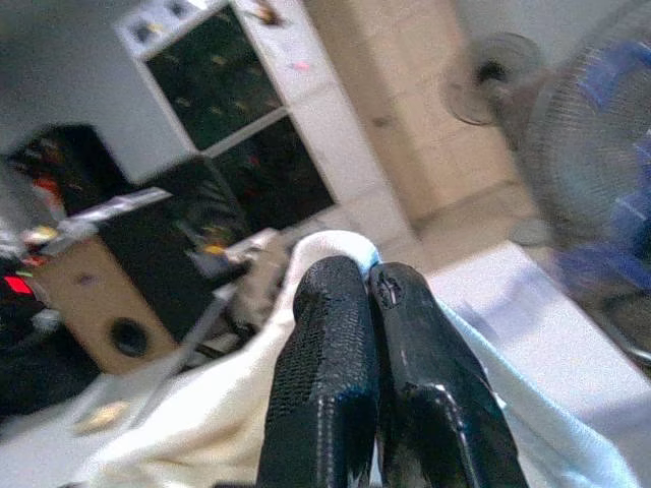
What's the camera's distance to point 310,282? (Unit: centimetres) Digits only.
8.2
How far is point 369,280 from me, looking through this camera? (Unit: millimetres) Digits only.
87
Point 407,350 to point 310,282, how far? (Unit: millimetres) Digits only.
26
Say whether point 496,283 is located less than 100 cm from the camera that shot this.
Yes
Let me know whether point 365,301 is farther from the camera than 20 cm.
No
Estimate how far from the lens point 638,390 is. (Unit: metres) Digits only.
0.360
